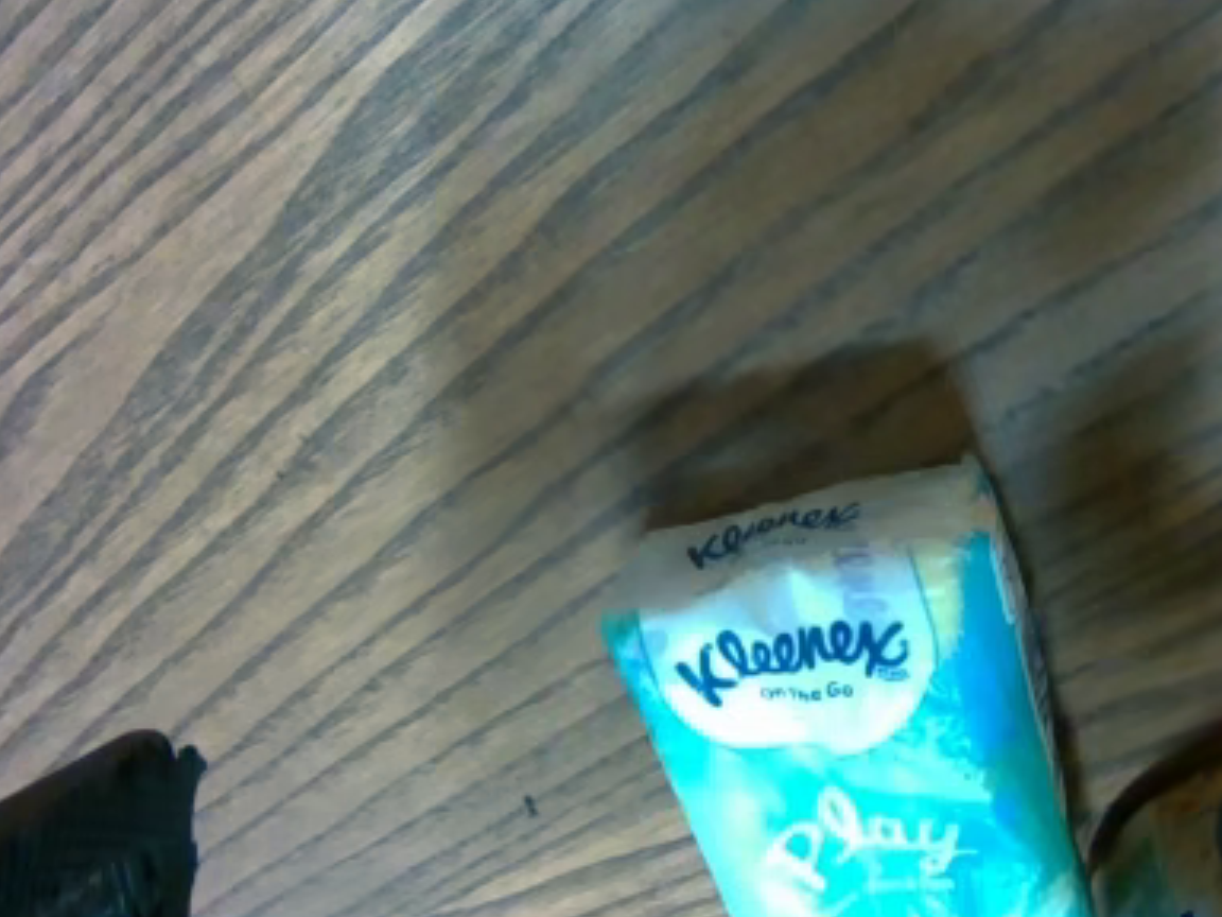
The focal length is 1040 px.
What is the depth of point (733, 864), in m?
0.143
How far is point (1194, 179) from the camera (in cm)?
12.7
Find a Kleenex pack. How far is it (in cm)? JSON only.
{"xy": [822, 628], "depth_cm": 12.8}
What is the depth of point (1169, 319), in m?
0.134
